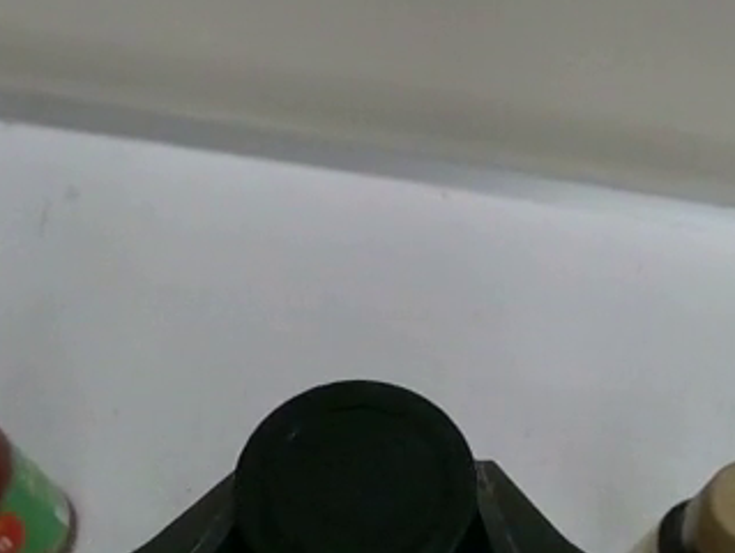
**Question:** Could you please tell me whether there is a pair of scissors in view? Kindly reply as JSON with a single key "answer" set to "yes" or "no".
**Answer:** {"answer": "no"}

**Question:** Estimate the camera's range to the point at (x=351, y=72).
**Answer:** around 522mm

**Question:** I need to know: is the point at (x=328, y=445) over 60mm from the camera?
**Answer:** yes

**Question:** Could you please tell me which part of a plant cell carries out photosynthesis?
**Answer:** The chloroplast

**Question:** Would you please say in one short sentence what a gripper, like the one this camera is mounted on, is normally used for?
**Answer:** It is normally used for grasping and holding objects.

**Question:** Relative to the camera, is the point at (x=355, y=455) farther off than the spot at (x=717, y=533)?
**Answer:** no

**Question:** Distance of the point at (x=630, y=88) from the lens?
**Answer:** around 483mm

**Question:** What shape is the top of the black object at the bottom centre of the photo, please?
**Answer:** Round, like a disc

